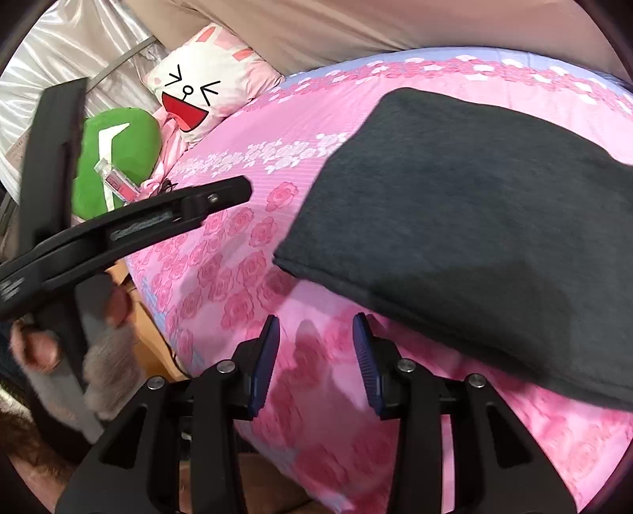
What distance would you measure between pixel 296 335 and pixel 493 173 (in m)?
0.158

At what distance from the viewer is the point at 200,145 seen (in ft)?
1.812

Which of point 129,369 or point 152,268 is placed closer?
point 129,369

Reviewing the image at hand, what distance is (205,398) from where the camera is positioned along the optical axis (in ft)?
0.195

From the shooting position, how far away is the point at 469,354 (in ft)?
0.286

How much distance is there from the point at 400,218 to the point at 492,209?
53mm

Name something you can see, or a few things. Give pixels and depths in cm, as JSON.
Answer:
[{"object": "pants", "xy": [474, 222], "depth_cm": 10.3}]

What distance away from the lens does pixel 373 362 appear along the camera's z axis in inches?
3.21

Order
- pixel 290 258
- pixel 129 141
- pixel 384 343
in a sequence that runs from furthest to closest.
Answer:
pixel 129 141 > pixel 290 258 > pixel 384 343

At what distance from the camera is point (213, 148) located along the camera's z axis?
459 mm

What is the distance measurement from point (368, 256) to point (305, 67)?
698 mm

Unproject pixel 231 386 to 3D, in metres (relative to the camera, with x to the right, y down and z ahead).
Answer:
(-0.029, 0.043, 0.071)

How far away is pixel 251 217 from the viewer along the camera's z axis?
9.38 inches

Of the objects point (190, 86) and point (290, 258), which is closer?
point (290, 258)

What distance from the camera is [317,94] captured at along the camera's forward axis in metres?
0.379

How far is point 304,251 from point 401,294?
61mm

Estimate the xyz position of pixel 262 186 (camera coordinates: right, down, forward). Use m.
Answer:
(-0.061, -0.082, 0.264)

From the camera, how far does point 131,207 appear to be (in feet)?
0.243
